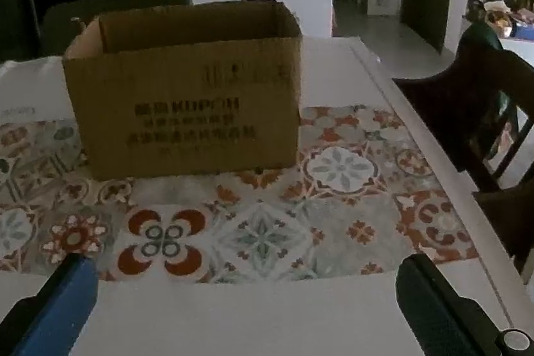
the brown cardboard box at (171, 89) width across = 9 inches
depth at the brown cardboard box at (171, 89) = 14 inches
